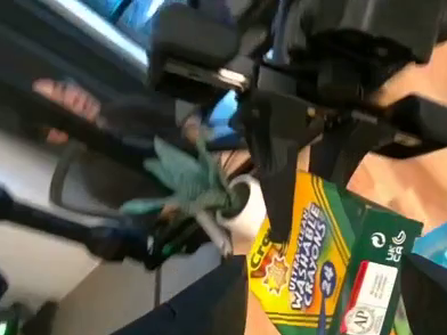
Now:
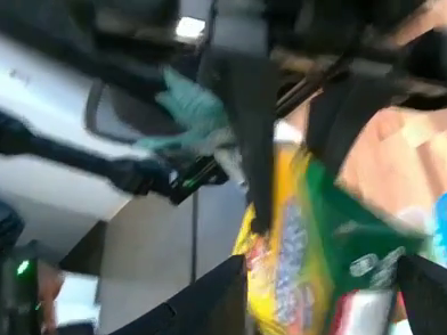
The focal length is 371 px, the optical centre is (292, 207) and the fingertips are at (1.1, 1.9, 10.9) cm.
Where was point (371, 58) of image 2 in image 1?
[364, 111]
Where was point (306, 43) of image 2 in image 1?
[322, 96]
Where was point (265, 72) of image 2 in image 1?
[299, 109]
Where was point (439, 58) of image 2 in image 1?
[416, 114]
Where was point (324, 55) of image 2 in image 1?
[328, 107]
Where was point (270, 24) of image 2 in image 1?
[298, 81]
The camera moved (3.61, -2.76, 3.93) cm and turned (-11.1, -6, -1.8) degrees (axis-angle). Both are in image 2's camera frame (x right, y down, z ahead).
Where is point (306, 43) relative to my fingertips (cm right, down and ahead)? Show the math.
In image 1: (322, 96)
Lens distortion: small
Corrected for the turn = (322, 96) rotated by (11.1, 6, 1.8) degrees = (371, 11)
Parallax in x = 371 - 306 = 65 px
Pixels from centre = 371 - 292 = 79 px
Depth = (focal length * move right - pixels from centre * move ahead) / parallax = (371 * 3.61 - 79 * 3.93) / 65 = (1339.31 - 310.47) / 65 = 1028.84 / 65 = 15.8 cm
Right of the camera = (x - centre x) * depth / focal length = (306 - 292) * 15.8 / 371 = 0.6 cm
Down from the camera = (y - centre y) * depth / focal length = (43 - 207) * 15.8 / 371 = -7.0 cm
From the fingertips = (right, down, depth) - fingertips = (0.6, -7.0, 15.8) - (1.1, 1.9, 10.9) = (-0.5, -8.9, 4.9) cm
Would the fingertips close on that exact spot? no
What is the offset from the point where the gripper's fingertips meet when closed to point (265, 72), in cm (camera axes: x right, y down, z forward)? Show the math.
In image 1: (299, 109)
Lens distortion: small
Corrected for the turn = (299, 109) rotated by (11.1, 6, 1.8) degrees = (345, 27)
Parallax in x = 345 - 265 = 80 px
Pixels from centre = 345 - 292 = 53 px
Depth = (focal length * move right - pixels from centre * move ahead) / parallax = (371 * 3.61 - 53 * 3.93) / 80 = (1339.31 - 208.29) / 80 = 1131.02 / 80 = 14.1 cm
Right of the camera = (x - centre x) * depth / focal length = (265 - 292) * 14.1 / 371 = -1.0 cm
Down from the camera = (y - centre y) * depth / focal length = (72 - 207) * 14.1 / 371 = -5.1 cm
From the fingertips = (right, down, depth) - fingertips = (-1.0, -5.1, 14.1) - (1.1, 1.9, 10.9) = (-2.1, -7.0, 3.2) cm
Would the fingertips close on that exact spot? no
